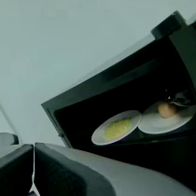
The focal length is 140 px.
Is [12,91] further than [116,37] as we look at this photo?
No

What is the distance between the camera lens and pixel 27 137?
743 millimetres

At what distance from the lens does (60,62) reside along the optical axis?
830mm

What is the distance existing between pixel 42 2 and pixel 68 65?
500 mm

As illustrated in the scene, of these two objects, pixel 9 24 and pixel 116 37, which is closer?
pixel 9 24

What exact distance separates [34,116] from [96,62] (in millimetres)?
518

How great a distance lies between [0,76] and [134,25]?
90.1 cm

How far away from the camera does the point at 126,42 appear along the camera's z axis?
97.5cm

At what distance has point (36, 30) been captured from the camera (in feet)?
2.53

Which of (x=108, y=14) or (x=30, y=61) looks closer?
(x=30, y=61)

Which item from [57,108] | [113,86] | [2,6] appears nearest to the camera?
[113,86]

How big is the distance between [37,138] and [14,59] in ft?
1.65

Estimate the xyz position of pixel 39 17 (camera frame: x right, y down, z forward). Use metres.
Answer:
(-0.350, -0.535, 0.779)

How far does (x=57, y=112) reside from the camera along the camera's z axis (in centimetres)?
38.2

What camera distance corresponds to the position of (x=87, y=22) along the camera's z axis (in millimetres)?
911

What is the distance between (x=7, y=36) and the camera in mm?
692

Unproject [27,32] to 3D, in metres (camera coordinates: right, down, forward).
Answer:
(-0.419, -0.417, 0.746)

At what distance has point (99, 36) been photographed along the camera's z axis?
94.1cm

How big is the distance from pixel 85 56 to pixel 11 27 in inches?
20.59

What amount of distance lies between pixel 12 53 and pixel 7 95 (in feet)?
0.87

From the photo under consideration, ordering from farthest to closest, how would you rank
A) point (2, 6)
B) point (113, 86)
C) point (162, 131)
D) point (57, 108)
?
point (2, 6) > point (57, 108) > point (162, 131) > point (113, 86)

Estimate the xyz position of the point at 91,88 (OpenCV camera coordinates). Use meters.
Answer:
(-0.013, -0.019, 0.280)

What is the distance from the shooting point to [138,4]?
76.1 cm
